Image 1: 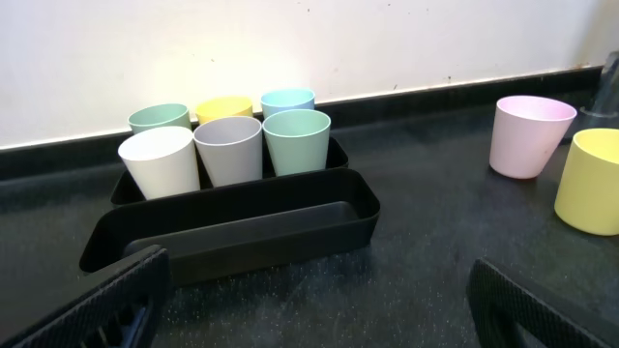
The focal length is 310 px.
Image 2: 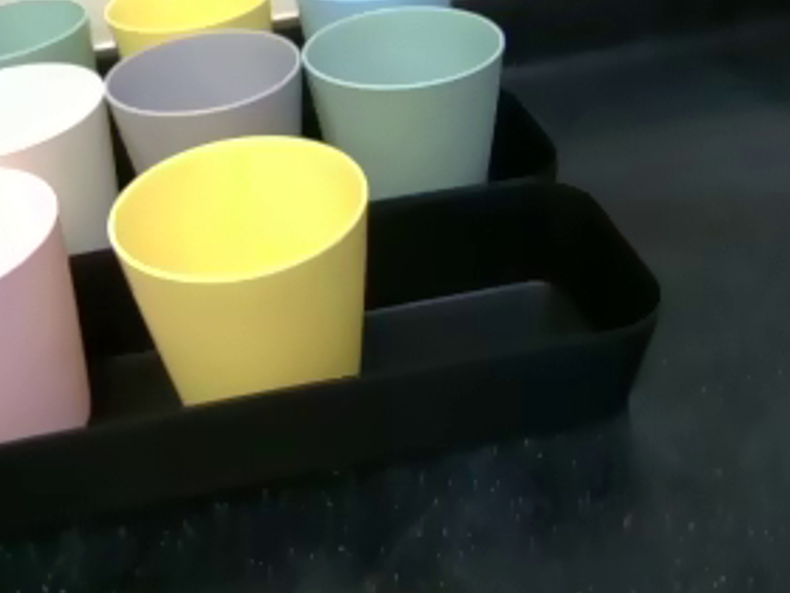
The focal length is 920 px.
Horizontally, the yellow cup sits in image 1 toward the right.
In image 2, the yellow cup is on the left.
